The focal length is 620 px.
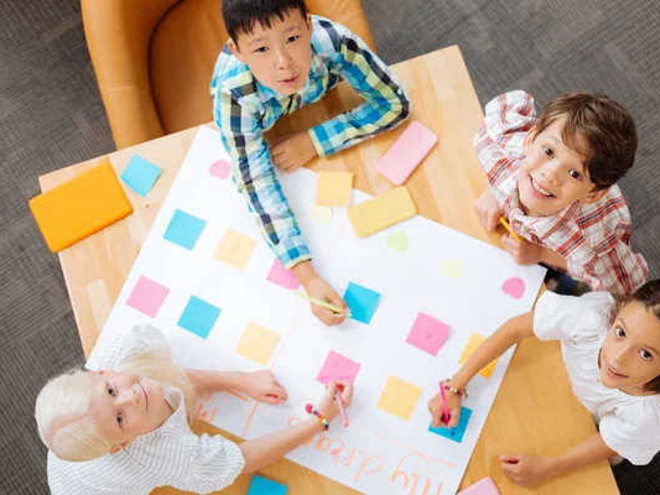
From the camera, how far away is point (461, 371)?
1.03m

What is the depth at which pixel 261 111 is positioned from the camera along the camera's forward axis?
1121mm

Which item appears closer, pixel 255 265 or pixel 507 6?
pixel 255 265

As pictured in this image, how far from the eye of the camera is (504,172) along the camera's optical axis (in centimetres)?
108

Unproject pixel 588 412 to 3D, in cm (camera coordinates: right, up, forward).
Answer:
(44, -28, 103)

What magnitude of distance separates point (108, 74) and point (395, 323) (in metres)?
0.77

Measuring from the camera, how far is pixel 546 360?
1050 mm

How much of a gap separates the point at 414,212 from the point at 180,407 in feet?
1.72

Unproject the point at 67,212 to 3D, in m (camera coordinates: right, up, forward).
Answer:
(-0.49, 0.07, 1.16)

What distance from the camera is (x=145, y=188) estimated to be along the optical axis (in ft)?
3.81

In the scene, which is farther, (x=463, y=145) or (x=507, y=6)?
(x=507, y=6)

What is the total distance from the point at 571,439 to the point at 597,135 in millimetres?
498

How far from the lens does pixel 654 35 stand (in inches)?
69.7

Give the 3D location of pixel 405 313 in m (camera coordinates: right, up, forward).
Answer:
(0.13, -0.12, 1.08)

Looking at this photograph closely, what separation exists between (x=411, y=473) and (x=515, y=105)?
2.27 feet

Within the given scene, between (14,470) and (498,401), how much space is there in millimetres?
1346

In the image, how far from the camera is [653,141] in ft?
5.61

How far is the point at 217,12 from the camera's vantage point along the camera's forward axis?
1.40m

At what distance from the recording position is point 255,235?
1144mm

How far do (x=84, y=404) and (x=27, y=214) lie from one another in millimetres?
1078

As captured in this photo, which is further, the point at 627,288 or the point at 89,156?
the point at 89,156
